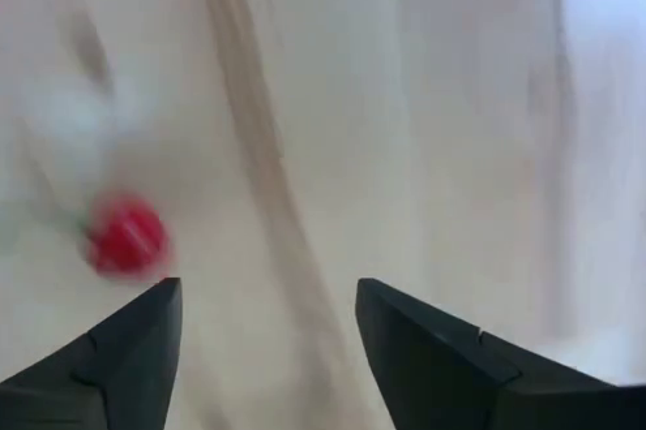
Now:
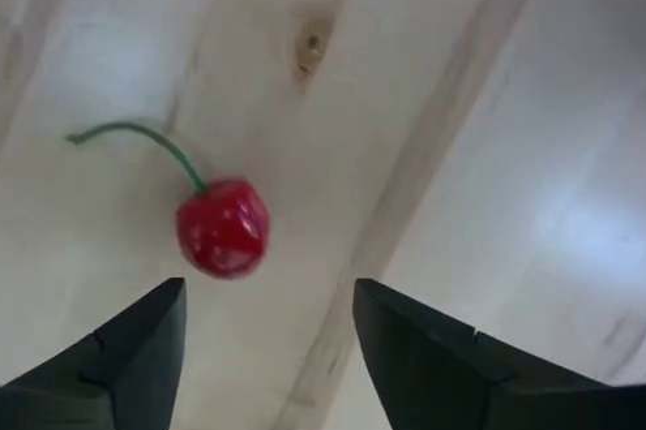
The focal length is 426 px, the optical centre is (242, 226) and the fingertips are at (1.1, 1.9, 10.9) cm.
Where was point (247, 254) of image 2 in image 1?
[153, 254]
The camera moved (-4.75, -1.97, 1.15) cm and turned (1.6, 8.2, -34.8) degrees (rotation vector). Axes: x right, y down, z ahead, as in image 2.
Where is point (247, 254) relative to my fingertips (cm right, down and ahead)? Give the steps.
Same point in image 1: (153, 254)
Lens distortion: small
With the camera's turn undone = (153, 254) rotated by (-1.6, -8.2, 34.8) degrees = (87, 190)
Disparity in x = 87 - 247 = -160 px
Pixels from centre = 87 - 242 = -155 px
Depth = (focal length * move right - pixels from centre * move ahead) / disparity = (426 * (-4.75) - (-155) * 1.15) / (-160) = (-2023.5 - (-178.25)) / (-160) = -1845.25 / (-160) = 11.5 cm
Right of the camera = (x - centre x) * depth / focal length = (247 - 242) * 11.5 / 426 = 0.1 cm
Down from the camera = (y - centre y) * depth / focal length = (254 - 226) * 11.5 / 426 = 0.8 cm
Offset = (right, down, depth) - fingertips = (0.1, 0.8, 11.5) - (1.1, 1.9, 10.9) = (-1.0, -1.1, 0.6) cm
Between the fingers? maybe
